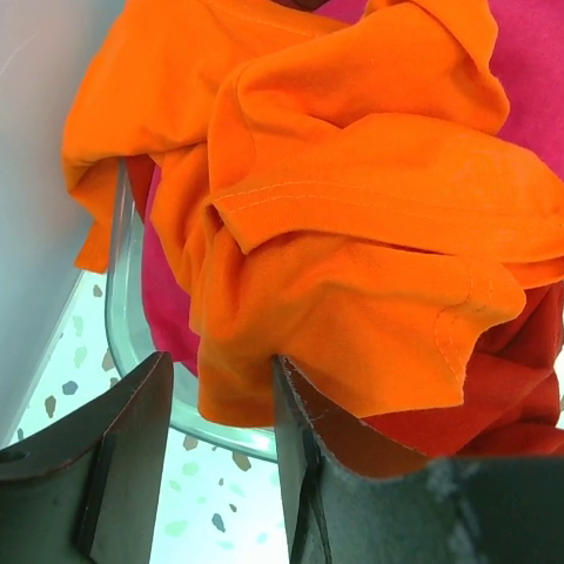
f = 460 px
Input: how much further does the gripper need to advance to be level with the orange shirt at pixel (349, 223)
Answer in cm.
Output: 2.5 cm
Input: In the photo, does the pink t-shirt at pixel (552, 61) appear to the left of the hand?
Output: no
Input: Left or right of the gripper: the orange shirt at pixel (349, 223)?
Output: right
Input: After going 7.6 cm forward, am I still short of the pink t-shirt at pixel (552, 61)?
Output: yes
